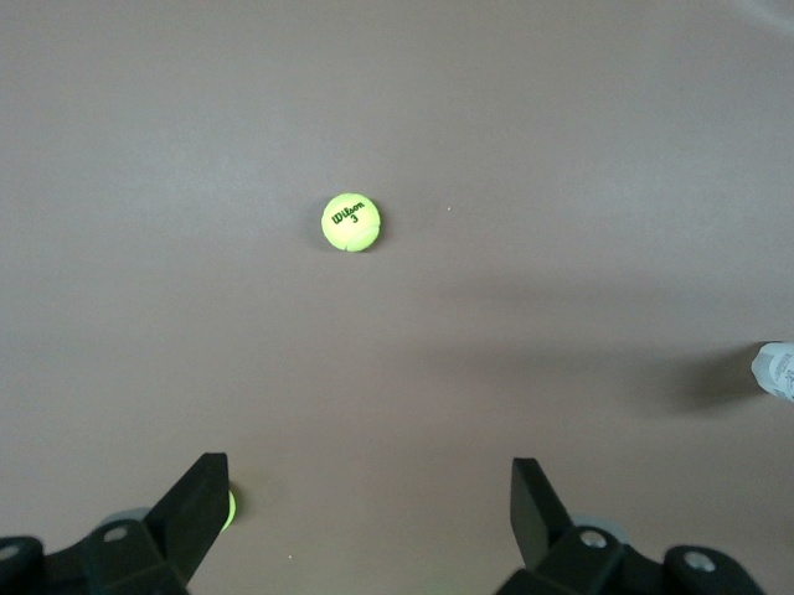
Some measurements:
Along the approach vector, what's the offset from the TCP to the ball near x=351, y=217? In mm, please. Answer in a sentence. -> Ignoring sideways offset, the ball near x=351, y=217 is ahead of the fingertips along the tool axis by 397 mm.
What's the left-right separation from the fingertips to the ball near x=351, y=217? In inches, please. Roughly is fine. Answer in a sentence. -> Taken left-right from the claw, the ball near x=351, y=217 is located 2 in to the left.
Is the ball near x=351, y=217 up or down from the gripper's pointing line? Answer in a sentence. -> In the tool frame, pointing straight at the ball near x=351, y=217 requires the gripper to move up.
